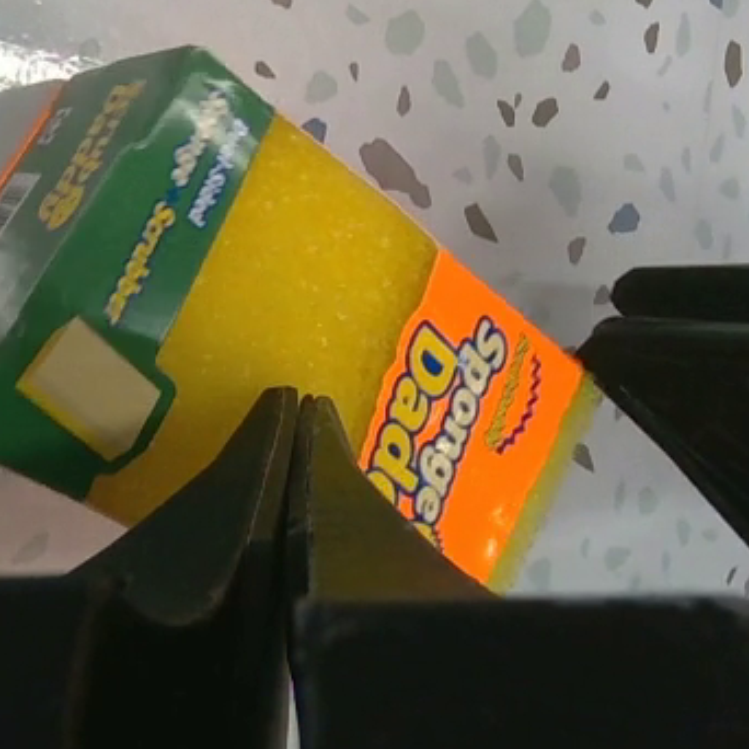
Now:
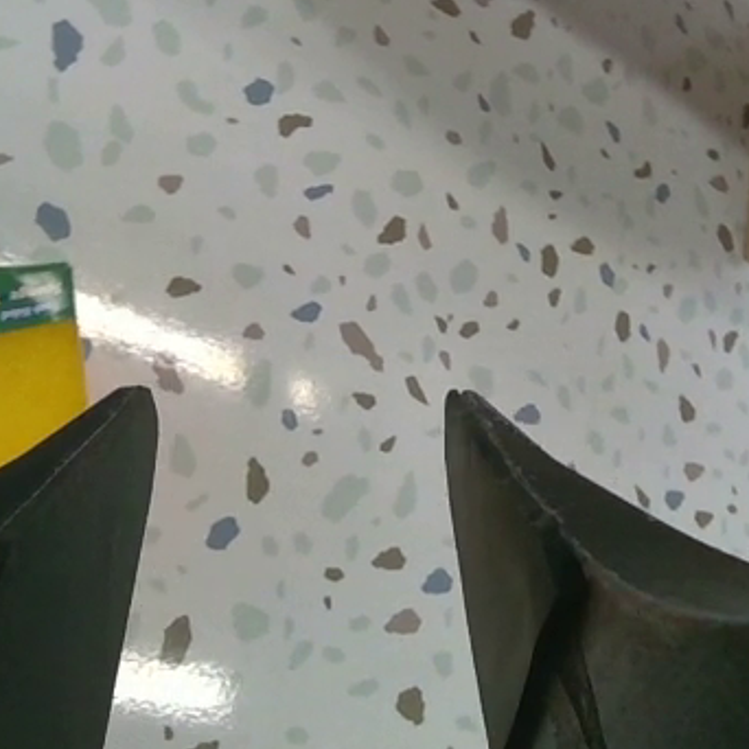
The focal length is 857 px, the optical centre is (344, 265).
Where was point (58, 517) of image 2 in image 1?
on the gripper
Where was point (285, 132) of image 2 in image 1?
out of view
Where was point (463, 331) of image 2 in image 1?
[537, 118]
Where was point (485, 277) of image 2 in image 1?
[561, 23]
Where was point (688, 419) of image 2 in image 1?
out of view
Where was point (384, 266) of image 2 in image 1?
[416, 33]
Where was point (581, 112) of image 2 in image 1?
out of view
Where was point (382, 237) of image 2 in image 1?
out of view
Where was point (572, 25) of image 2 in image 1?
out of view
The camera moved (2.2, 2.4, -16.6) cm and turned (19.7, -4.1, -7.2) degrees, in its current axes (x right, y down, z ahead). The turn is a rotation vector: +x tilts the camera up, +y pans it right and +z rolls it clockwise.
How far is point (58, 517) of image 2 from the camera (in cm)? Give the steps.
Match in image 1: it moves with the camera, so can't triangulate
Depth ≈ 9.6 cm
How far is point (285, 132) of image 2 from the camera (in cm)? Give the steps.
Match in image 1: out of view, so can't triangulate
Depth ≈ 39.8 cm
